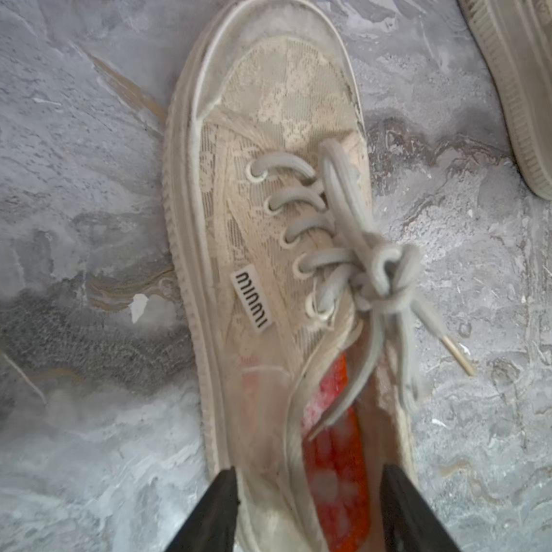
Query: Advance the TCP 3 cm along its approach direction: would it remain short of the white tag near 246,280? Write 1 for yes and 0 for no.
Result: 1
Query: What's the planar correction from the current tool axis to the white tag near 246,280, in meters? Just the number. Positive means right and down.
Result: [-0.025, -0.037]
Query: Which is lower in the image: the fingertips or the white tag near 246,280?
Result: the fingertips
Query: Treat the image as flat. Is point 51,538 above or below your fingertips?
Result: below
